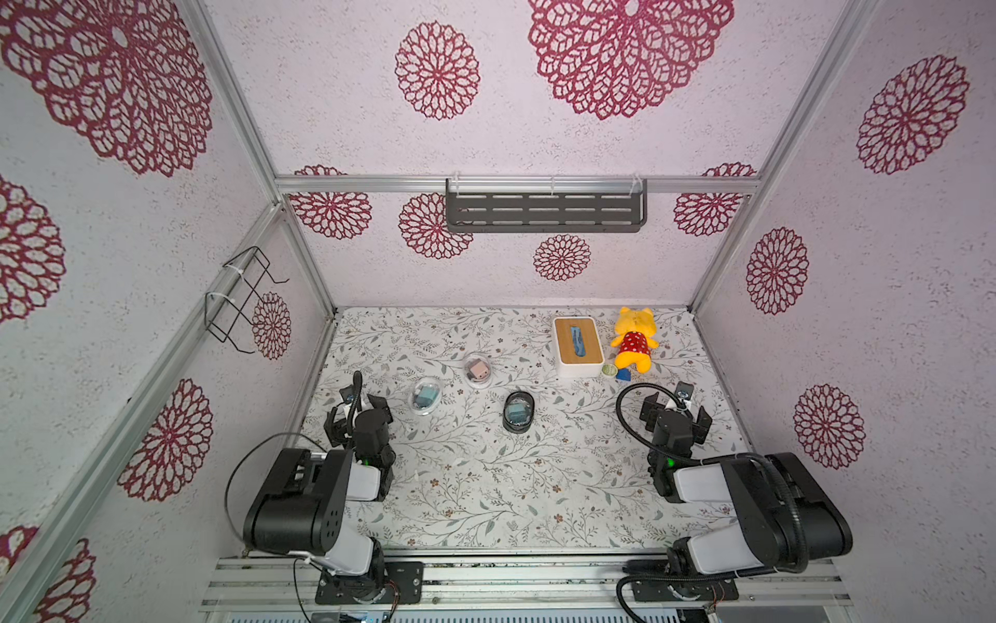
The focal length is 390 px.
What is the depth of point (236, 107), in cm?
79.6
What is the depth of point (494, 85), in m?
0.799
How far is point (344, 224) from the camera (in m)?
1.049
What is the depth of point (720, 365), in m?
1.159
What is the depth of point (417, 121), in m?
0.852
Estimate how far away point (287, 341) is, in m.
1.045
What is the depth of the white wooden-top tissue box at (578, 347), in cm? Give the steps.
Actual size: about 13.9 cm
Opposite edges: (553, 347), (603, 347)
Size in pixels = 603 - 553 = 50 px
Distance from the camera = focal length * actual size / size in pixels = 390 * 13.9 / 50 = 108.4 cm
